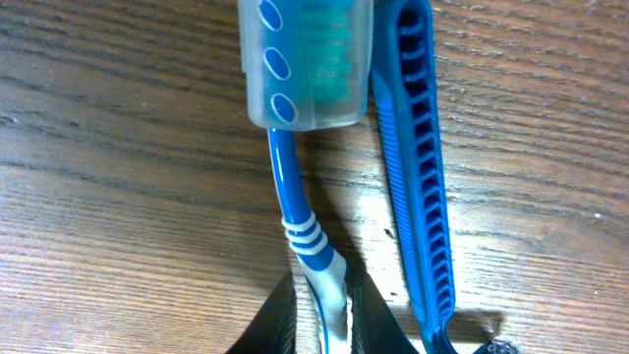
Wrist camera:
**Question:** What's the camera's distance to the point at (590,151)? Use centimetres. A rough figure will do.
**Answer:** 8 cm or so.

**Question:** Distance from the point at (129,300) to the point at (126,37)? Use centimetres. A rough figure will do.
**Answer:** That's roughly 7 cm.

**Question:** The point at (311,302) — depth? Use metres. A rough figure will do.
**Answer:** Roughly 0.10 m.

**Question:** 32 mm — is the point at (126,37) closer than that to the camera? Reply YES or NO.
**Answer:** NO.

